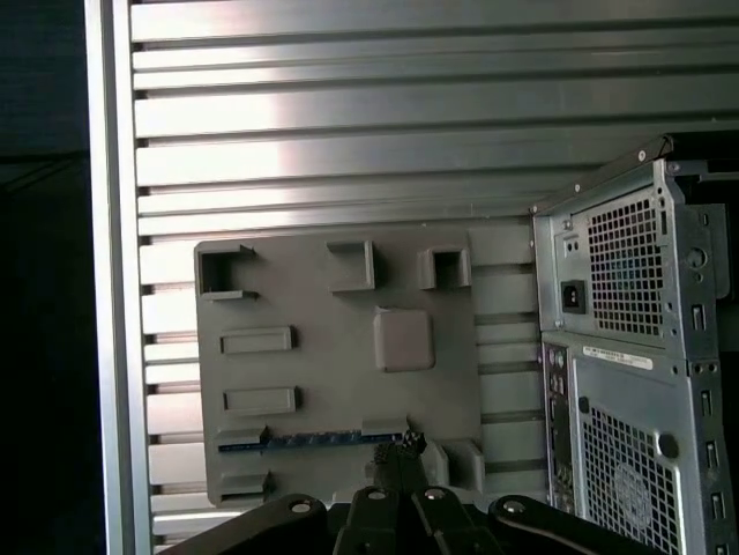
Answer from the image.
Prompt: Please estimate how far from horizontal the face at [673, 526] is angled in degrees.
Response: 87

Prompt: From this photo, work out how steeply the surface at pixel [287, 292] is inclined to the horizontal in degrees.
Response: 1

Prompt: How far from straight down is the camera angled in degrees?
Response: 3

